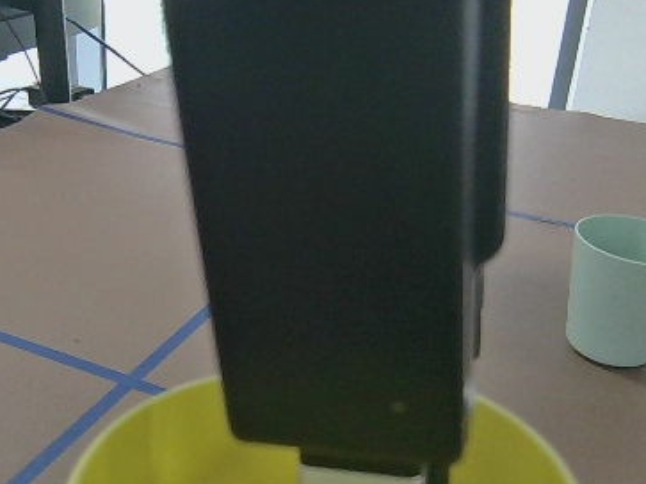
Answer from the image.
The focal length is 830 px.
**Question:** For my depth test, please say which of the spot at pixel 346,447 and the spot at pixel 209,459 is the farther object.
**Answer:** That would be the spot at pixel 209,459.

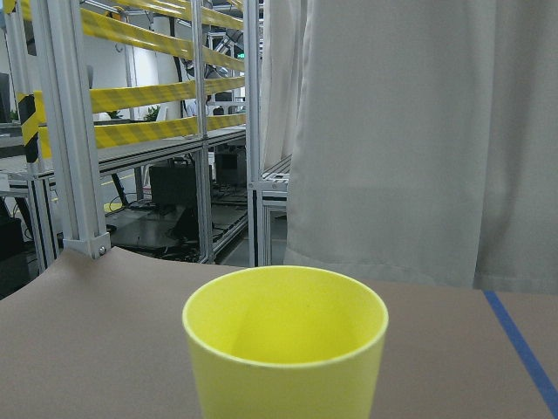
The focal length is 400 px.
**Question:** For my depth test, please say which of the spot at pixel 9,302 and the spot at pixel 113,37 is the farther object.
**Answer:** That would be the spot at pixel 113,37.

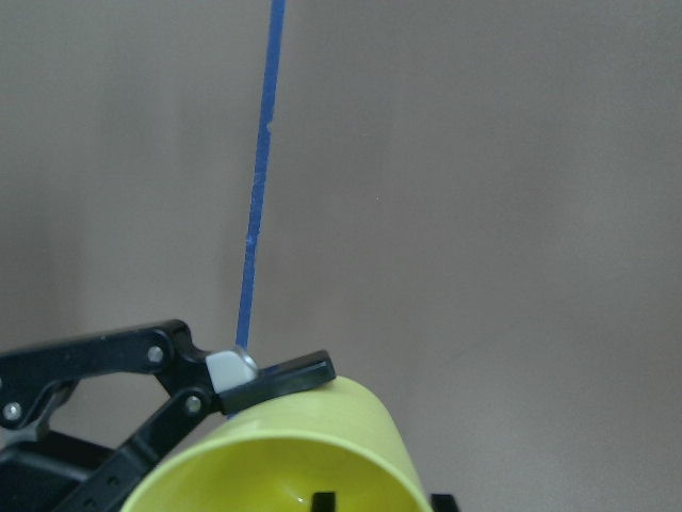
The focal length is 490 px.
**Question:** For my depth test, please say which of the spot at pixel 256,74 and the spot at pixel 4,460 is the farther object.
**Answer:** That would be the spot at pixel 256,74.

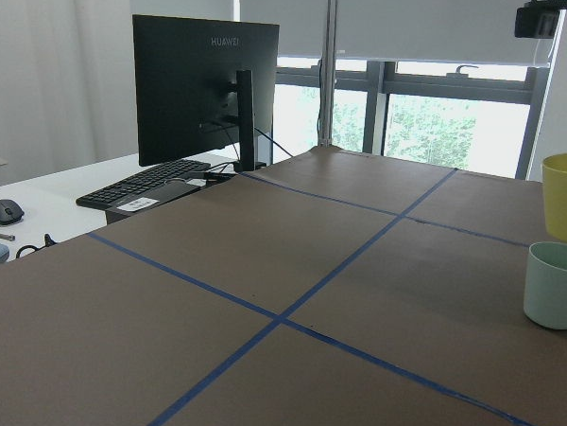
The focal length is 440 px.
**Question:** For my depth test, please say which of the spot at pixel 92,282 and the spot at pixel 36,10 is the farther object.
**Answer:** That would be the spot at pixel 36,10.

